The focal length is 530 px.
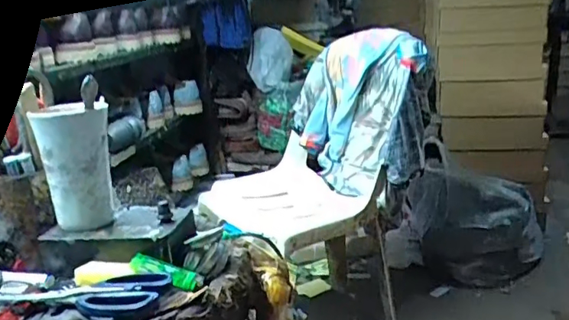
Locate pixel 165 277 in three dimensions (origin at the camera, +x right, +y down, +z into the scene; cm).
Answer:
(-11.9, 11.7, 52.8)

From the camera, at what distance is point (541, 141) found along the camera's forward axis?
6.117ft

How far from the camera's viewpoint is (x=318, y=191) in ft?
4.45

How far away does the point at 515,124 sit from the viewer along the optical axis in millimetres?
1797

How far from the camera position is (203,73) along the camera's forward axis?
6.037 ft

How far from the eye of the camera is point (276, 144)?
6.286 feet

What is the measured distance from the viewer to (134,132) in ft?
4.45

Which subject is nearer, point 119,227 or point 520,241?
point 119,227

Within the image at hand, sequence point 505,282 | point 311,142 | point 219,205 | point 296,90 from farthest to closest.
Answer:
point 296,90, point 505,282, point 311,142, point 219,205

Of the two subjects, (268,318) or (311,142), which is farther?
(311,142)

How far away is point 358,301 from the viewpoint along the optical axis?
5.038 ft

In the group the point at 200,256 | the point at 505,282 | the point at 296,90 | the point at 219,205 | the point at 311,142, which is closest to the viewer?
the point at 200,256

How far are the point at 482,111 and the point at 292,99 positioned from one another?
0.66 m

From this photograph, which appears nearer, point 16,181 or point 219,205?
point 16,181

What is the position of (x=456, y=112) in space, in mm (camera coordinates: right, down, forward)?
(587, -163, 1800)

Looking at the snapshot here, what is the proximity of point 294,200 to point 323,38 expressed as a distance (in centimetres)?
147.5

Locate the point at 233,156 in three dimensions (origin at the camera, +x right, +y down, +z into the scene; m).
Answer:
(-0.186, -0.013, 1.939)

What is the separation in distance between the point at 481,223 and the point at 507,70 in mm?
525

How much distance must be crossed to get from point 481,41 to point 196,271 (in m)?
1.42

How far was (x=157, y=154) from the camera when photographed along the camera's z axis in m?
1.50

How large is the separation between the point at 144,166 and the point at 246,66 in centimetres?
62.7

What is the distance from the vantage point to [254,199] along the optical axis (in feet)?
4.21

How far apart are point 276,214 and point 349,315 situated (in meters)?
0.41
